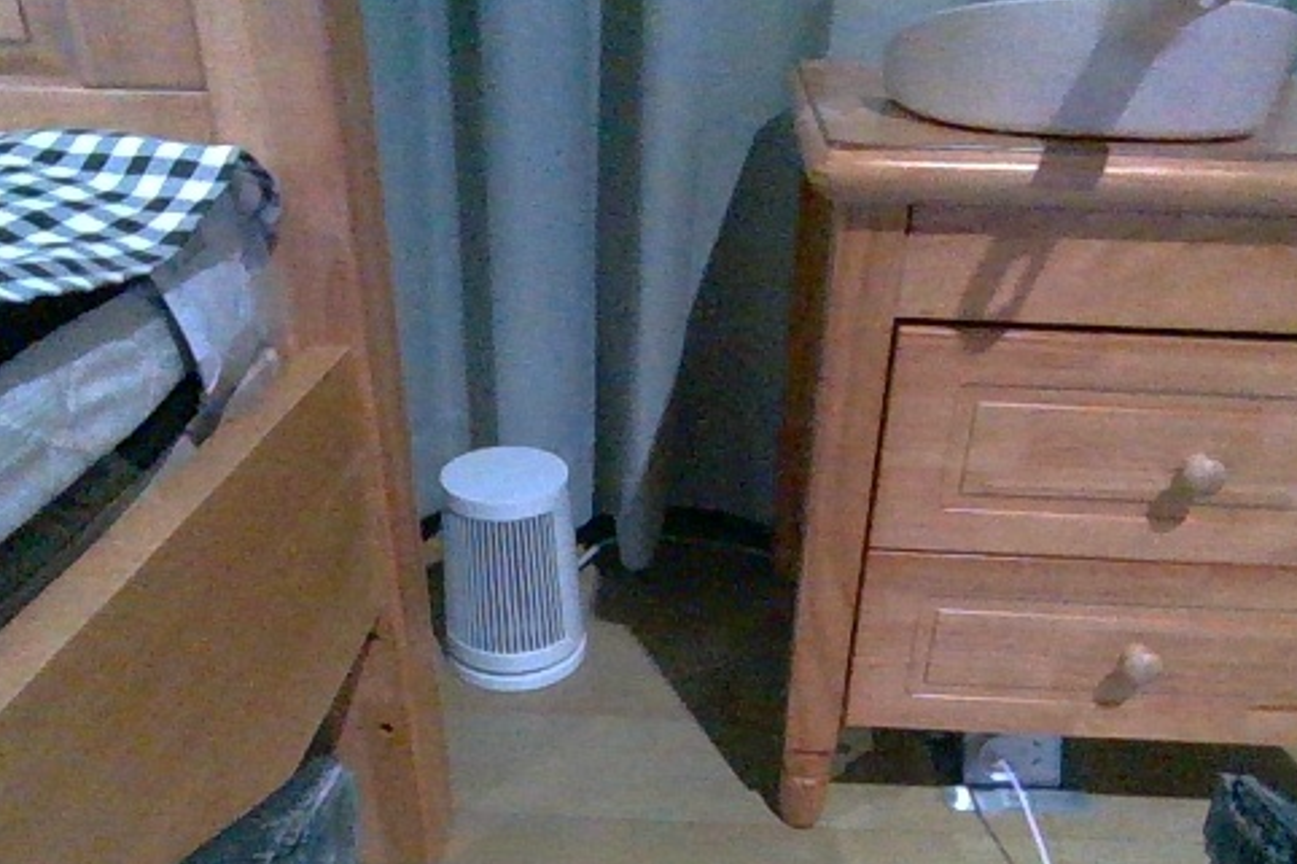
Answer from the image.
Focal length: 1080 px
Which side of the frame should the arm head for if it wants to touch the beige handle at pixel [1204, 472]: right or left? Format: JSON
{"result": "right"}
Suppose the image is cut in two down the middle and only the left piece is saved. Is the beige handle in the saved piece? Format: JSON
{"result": "no"}
